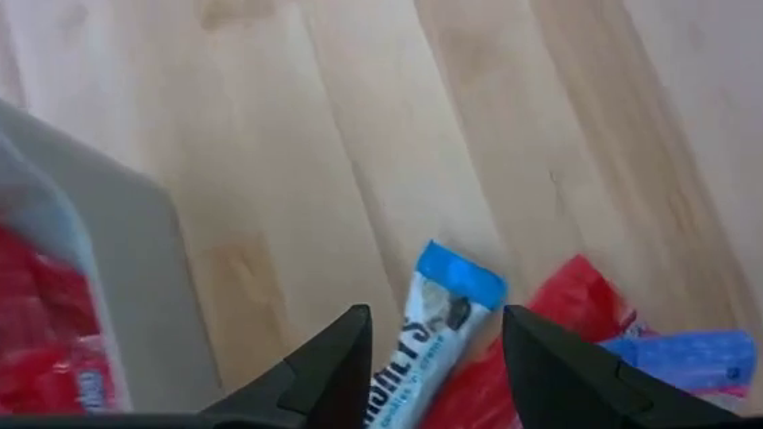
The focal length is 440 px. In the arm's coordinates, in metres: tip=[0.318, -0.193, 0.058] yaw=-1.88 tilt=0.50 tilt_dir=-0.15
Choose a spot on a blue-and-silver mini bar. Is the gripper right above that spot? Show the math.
Blue-and-silver mini bar: at (428, 336)
Where the gripper would land: (439, 319)
Error right in the image: about -0.003 m
Error up in the image: about -0.006 m
Image right, in the arm's axes = (cos(yaw), sin(yaw)) = (cos(-1.88), sin(-1.88)) = (-0.304, -0.953)
Image up, in the arm's axes = (-sin(yaw), cos(yaw)) = (0.953, -0.304)
Move = error right * image right + error up * image up = -0.003 * (-0.304, -0.953) + (-0.006) * (0.953, -0.304) = (-0.005, 0.005) m
Goal = tip + move = (0.318, -0.193) + (-0.005, 0.005) = (0.313, -0.188) m
Distance to move = sqrt((-0.005)^2 + 0.005^2) = 0.007 m
Lined up (within 0.02 m)? 0.007 < 0.02, so yes
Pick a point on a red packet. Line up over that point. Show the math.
Red packet: at (572, 309)
Where the gripper would land: (439, 319)
Error right in the image: about 0.049 m
Error up in the image: about 0.003 m
Image right, in the arm's axes = (cos(yaw), sin(yaw)) = (cos(-1.88), sin(-1.88)) = (-0.304, -0.953)
Image up, in the arm's axes = (-sin(yaw), cos(yaw)) = (0.953, -0.304)
Move = error right * image right + error up * image up = 0.049 * (-0.304, -0.953) + 0.003 * (0.953, -0.304) = (-0.012, -0.048) m
Goal = tip + move = (0.318, -0.193) + (-0.012, -0.048) = (0.306, -0.241) m
Distance to move = sqrt((-0.012)^2 + (-0.048)^2) = 0.049 m
Lined up to begin with (within 0.02 m)? 0.049 >= 0.02, so no
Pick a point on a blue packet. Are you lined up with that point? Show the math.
Blue packet: at (677, 358)
Where the gripper would land: (439, 319)
Error right in the image: about 0.075 m
Error up in the image: about -0.013 m
Image right, in the arm's axes = (cos(yaw), sin(yaw)) = (cos(-1.88), sin(-1.88)) = (-0.304, -0.953)
Image up, in the arm's axes = (-sin(yaw), cos(yaw)) = (0.953, -0.304)
Move = error right * image right + error up * image up = 0.075 * (-0.304, -0.953) + (-0.013) * (0.953, -0.304) = (-0.035, -0.068) m
Goal = tip + move = (0.318, -0.193) + (-0.035, -0.068) = (0.283, -0.261) m
Distance to move = sqrt((-0.035)^2 + (-0.068)^2) = 0.076 m
Lined up (within 0.02 m)? 0.076 >= 0.02, so no
